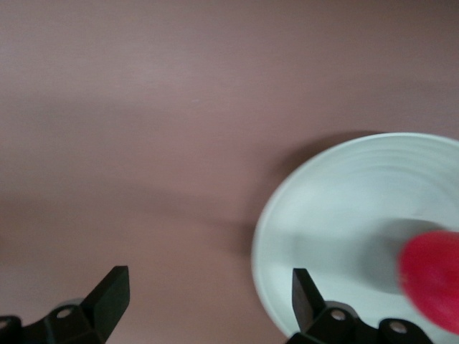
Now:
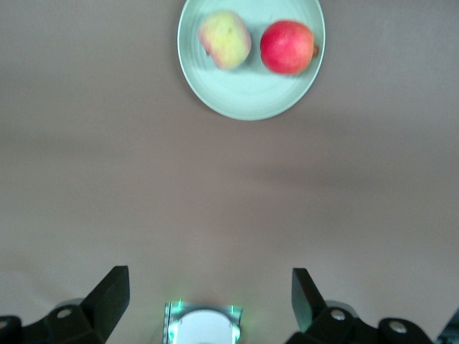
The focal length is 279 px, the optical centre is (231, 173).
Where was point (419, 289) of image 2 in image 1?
out of view
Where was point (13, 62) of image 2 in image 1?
[24, 236]
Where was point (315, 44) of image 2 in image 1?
out of view
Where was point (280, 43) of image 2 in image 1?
out of view
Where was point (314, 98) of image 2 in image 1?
out of view
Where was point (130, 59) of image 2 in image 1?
[177, 249]
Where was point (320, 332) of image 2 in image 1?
on the gripper
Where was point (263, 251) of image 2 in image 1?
out of view
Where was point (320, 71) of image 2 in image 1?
out of view
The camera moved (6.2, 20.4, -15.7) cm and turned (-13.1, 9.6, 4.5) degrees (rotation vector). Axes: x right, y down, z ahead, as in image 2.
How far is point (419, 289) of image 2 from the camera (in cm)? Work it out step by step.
Match in image 1: out of view, so can't triangulate
Depth ≈ 68.5 cm
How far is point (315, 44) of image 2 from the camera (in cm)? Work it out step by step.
Match in image 1: out of view, so can't triangulate
Depth ≈ 43.0 cm
